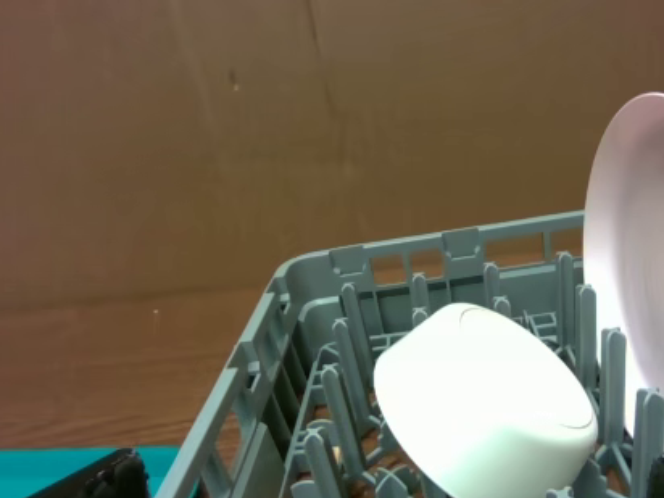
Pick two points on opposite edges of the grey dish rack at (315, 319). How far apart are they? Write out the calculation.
Physical span ≈ 22.1 cm
Opposite edges: (210, 395), (659, 395)
Span in the image = 659 - 210 = 449 px
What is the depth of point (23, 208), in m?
0.663
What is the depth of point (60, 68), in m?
0.578
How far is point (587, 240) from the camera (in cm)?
35.7
